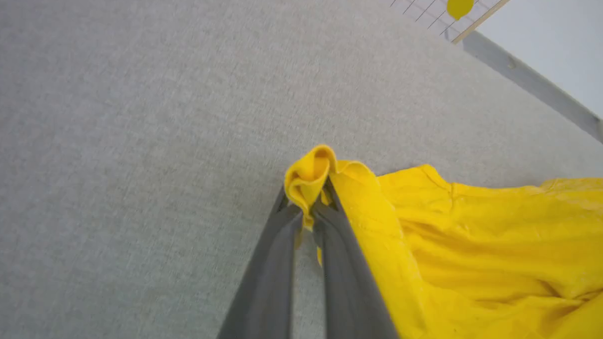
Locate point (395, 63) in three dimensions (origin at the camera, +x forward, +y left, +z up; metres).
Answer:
(0.257, -0.102, 0.116)

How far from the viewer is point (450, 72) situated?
290 millimetres

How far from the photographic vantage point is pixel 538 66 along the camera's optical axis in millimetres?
965

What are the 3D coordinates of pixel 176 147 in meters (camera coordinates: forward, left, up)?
(0.165, 0.085, 0.015)

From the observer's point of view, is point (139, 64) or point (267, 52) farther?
point (267, 52)

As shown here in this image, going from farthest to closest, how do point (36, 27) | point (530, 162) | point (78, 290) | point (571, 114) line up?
1. point (571, 114)
2. point (530, 162)
3. point (36, 27)
4. point (78, 290)

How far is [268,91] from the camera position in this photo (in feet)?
0.640

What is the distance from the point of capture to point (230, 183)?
16.9cm

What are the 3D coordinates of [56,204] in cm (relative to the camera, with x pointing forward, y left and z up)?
(13.8, 14.6, -2.1)

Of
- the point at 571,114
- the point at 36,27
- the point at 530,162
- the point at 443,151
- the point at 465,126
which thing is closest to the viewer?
the point at 36,27

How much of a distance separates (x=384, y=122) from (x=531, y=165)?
218 mm

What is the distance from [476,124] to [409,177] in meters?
0.135

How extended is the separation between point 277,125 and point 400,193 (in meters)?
0.119

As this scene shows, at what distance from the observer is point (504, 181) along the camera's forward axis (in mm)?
261

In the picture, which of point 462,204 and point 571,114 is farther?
point 571,114

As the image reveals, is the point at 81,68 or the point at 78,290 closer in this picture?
the point at 78,290

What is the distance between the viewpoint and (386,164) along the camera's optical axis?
8.40 inches

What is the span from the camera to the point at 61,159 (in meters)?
0.144

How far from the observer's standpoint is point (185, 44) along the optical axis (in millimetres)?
185

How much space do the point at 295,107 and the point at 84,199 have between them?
0.155 metres

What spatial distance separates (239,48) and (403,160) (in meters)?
0.173

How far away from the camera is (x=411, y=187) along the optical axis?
213mm

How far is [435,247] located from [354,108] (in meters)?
0.135
